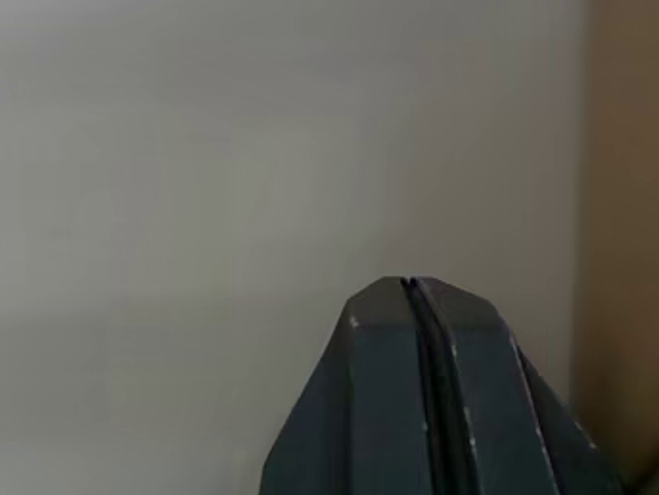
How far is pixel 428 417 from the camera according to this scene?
0.211ft

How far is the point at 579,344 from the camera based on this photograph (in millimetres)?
95

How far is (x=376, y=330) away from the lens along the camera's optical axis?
71mm

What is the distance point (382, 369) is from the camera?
67 mm

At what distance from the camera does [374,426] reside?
0.06m

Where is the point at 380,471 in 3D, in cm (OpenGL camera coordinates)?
(0.4, -1.8, -5.9)

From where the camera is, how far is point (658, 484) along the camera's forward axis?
0.07m

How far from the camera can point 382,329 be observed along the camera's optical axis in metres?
0.07

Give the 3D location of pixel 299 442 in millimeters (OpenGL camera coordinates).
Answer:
(-2, -16, -64)

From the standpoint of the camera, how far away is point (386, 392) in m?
0.07

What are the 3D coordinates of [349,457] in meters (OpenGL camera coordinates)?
(0.002, -0.017, -0.060)

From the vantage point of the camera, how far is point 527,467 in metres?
0.06
